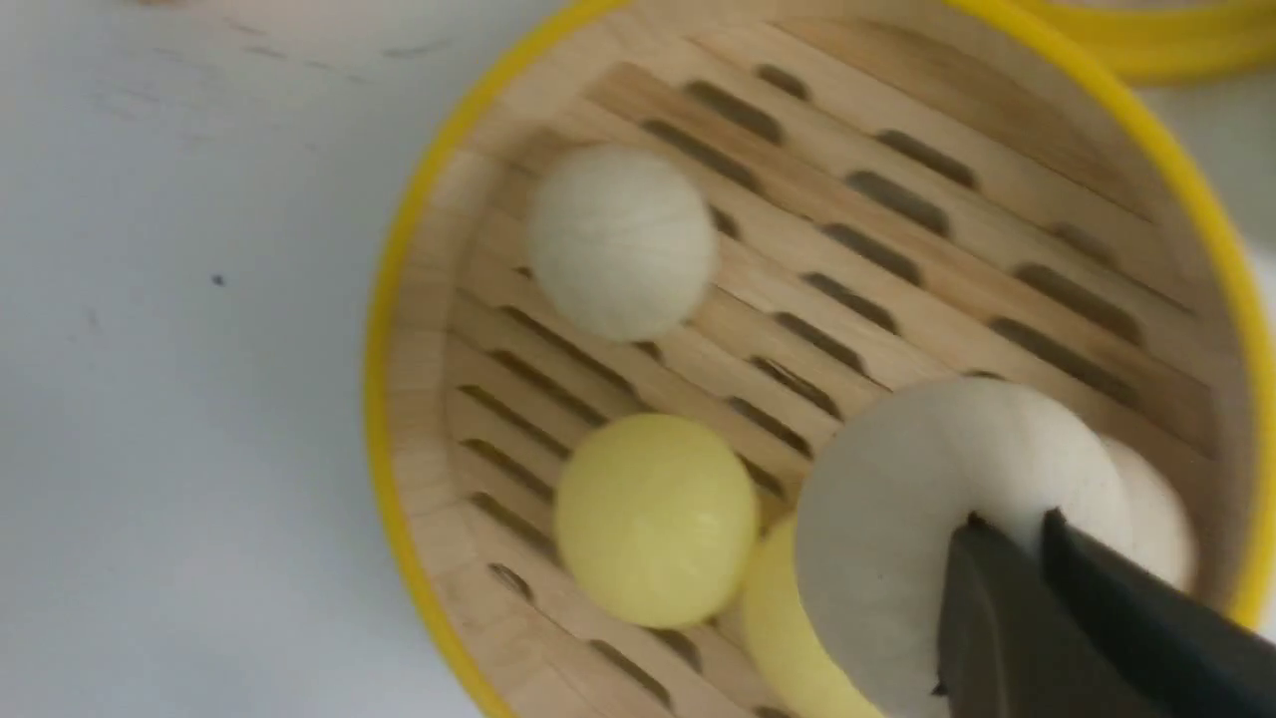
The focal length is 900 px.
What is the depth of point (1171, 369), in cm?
21.9
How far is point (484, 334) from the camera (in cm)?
27.9
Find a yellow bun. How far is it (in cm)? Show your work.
Position in the image: (658, 502)
Endpoints: (621, 618), (688, 419)
Size in the image = sqrt((688 - 621)^2 + (618 - 419)^2) = 210 px
True size ≈ 5.5 cm
Depth = focal length * true size / size in the image = 900 * 5.5 / 210 = 23.6 cm
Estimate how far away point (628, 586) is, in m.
0.233
